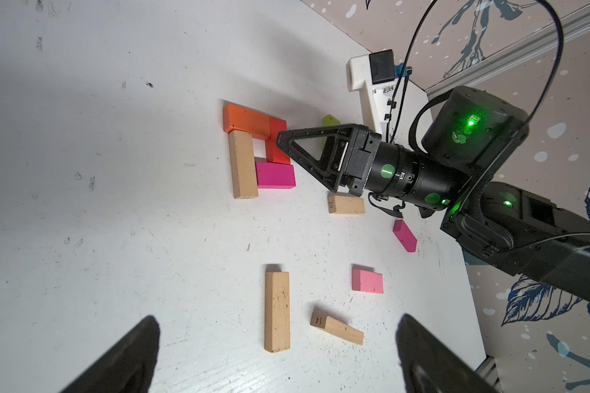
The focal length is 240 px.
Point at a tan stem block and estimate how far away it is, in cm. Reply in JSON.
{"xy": [242, 165], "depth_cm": 28.1}
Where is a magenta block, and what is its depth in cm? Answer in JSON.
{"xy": [274, 176], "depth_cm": 30.7}
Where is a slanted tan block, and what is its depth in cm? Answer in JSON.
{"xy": [337, 324], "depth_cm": 30.1}
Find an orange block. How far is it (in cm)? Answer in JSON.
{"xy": [245, 120], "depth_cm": 29.7}
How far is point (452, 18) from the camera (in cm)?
57.3
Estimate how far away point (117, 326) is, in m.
0.19
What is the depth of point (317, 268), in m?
0.34
